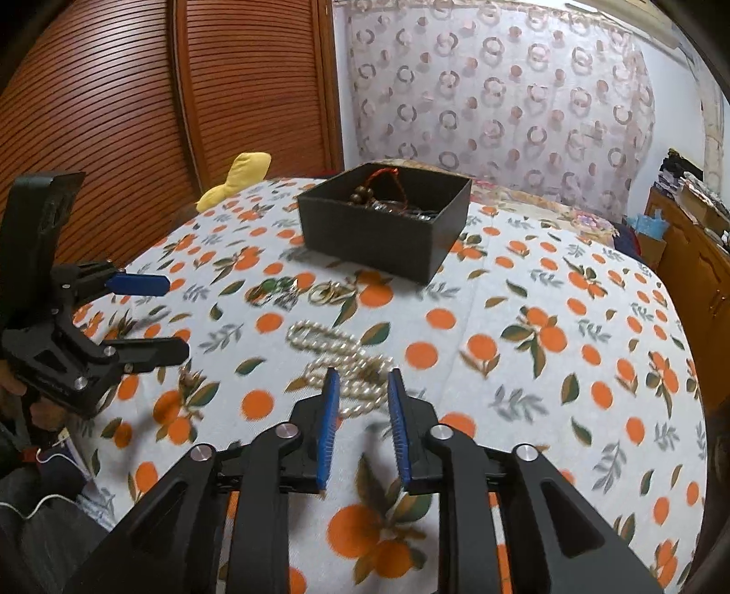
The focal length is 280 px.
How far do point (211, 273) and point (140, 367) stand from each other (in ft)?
0.55

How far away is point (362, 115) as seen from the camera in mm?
1892

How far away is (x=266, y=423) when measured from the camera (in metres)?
0.14

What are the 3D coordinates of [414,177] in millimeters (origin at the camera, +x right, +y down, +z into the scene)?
(57, -145, 286)

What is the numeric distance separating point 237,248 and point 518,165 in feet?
6.65

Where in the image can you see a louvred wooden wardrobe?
(137, 114)

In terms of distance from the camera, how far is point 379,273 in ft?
0.77

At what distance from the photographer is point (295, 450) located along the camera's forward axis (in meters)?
0.07

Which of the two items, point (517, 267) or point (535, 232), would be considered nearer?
point (517, 267)

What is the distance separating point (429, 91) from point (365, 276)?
6.768 feet

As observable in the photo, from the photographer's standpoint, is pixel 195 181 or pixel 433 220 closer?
pixel 433 220

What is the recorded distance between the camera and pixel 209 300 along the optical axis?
225 mm

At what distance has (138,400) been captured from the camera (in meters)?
0.15

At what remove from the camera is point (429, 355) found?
0.17m

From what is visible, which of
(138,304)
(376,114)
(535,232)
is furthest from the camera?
(376,114)

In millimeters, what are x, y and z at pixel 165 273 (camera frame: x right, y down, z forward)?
(-230, -40, 268)

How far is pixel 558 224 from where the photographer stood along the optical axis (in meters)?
0.91

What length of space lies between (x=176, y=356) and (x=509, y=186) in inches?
85.91

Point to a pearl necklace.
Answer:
(341, 356)
